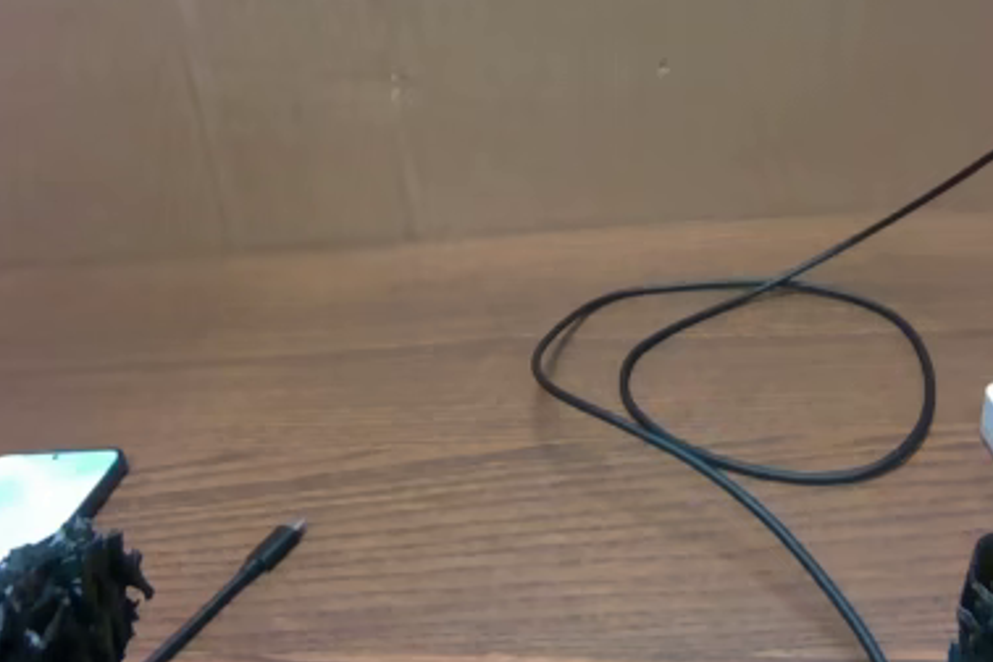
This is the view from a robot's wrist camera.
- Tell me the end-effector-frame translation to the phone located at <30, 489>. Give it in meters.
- 0.252 m left, 0.196 m down, 0.250 m forward.
